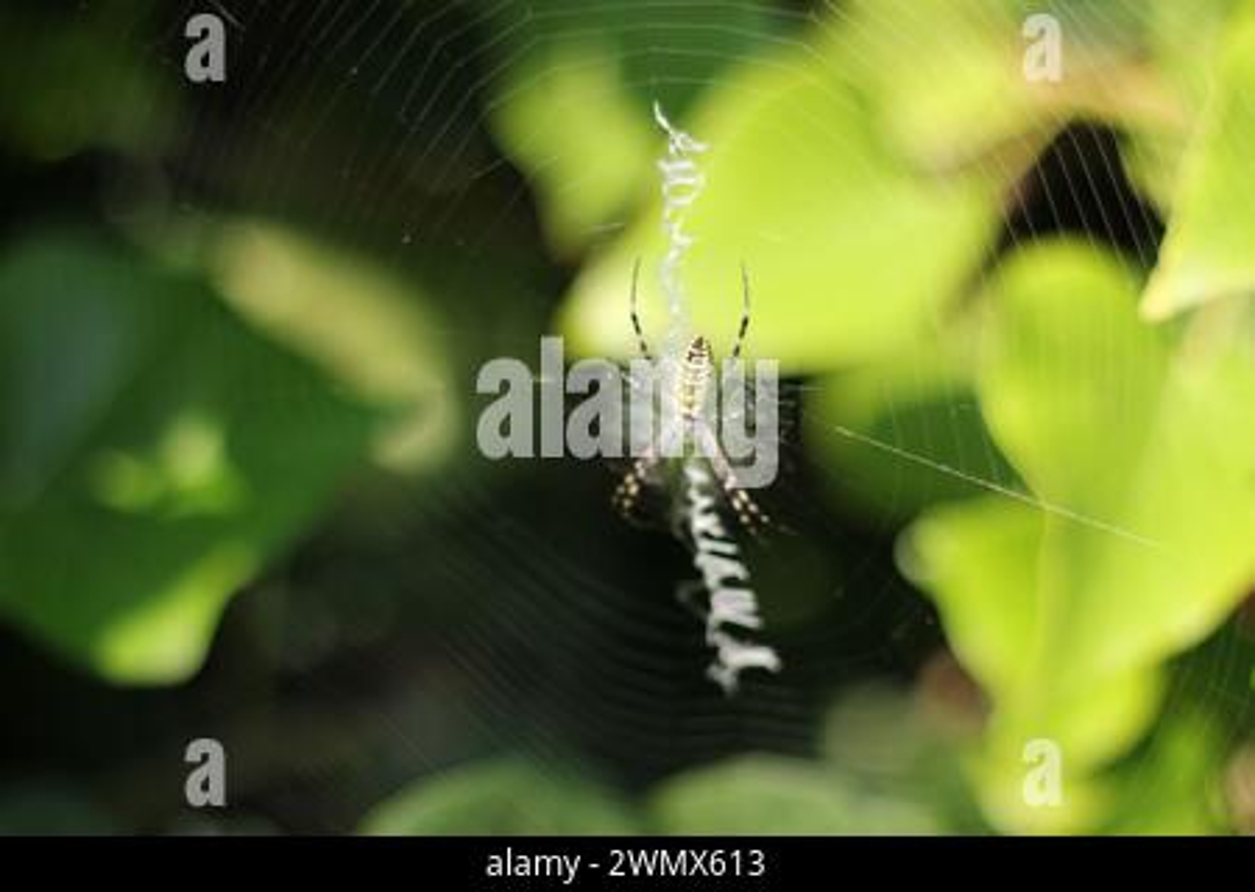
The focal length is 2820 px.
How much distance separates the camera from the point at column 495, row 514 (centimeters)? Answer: 65.9
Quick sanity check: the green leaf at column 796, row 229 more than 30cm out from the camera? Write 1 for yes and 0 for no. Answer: 1
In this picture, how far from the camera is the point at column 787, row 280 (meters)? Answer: 0.560
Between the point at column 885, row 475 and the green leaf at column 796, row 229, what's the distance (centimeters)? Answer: 7.3
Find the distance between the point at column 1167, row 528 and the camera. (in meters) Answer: 0.519
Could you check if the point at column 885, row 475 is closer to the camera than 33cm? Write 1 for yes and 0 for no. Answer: 0
